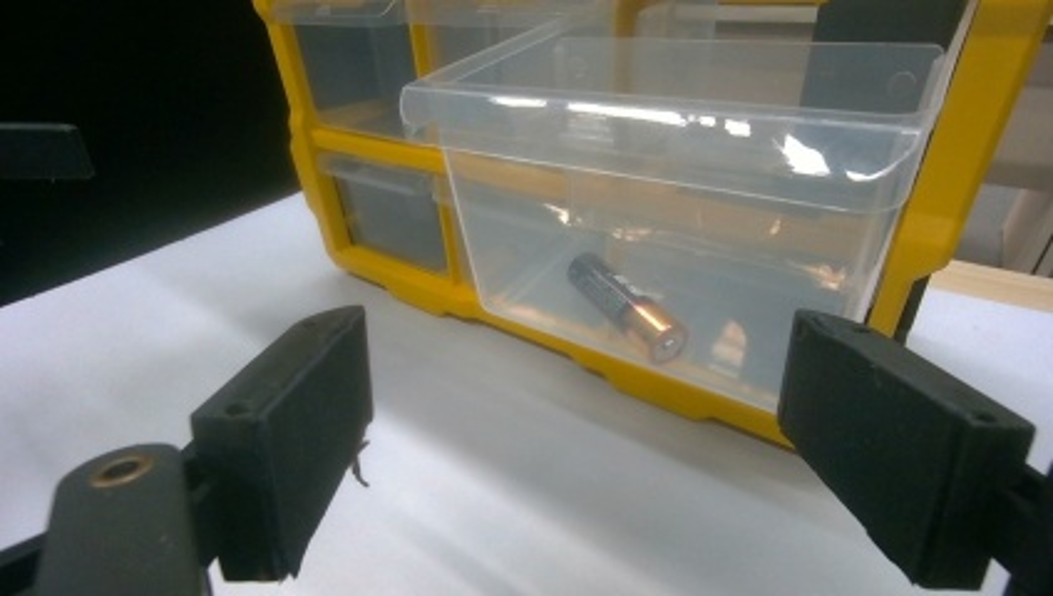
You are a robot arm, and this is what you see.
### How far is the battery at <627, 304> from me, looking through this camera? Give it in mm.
~150 millimetres

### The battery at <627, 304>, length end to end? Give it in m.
~0.038 metres

